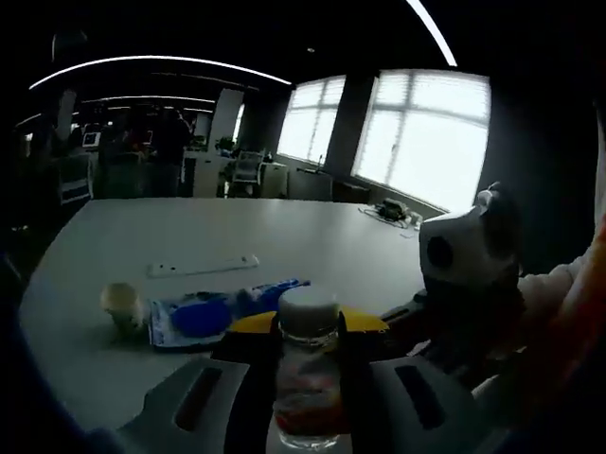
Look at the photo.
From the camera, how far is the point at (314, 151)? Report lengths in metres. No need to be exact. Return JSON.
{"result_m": 3.47}
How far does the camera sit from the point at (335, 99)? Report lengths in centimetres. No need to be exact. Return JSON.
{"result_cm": 303}
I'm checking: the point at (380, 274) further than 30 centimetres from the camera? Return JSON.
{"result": true}
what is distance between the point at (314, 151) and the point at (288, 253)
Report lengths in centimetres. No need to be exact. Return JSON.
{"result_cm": 318}
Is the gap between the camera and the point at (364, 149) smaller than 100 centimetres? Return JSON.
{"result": false}
